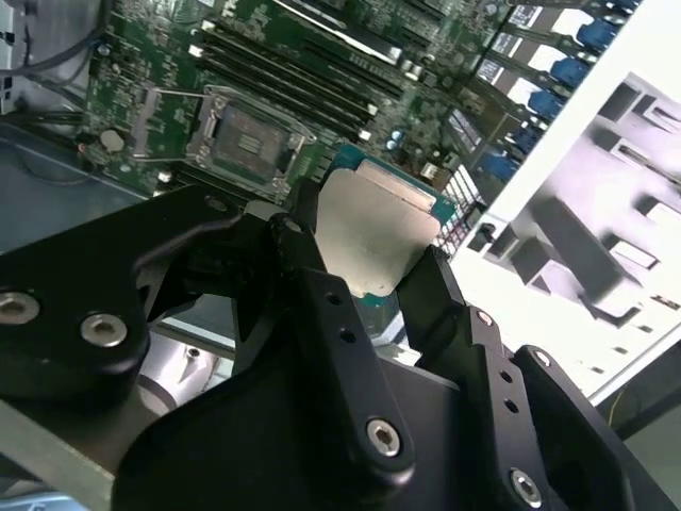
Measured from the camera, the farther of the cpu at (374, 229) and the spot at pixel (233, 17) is the spot at pixel (233, 17).
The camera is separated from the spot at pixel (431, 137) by 37.0 centimetres.
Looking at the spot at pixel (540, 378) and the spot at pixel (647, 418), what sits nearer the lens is the spot at pixel (540, 378).
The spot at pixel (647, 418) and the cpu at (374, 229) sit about 224.7 centimetres from each other.
